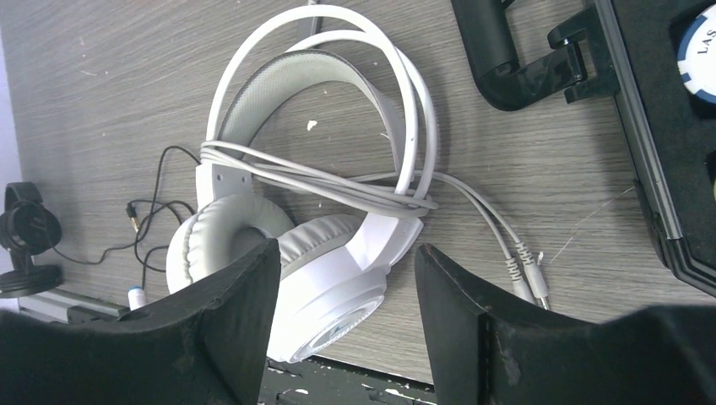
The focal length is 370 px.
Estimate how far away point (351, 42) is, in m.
0.26
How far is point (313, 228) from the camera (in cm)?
20.5
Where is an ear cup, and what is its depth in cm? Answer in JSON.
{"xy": [327, 232], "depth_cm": 20.4}
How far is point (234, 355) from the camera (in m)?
0.09
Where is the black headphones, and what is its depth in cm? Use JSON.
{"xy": [30, 231], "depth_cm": 48.7}
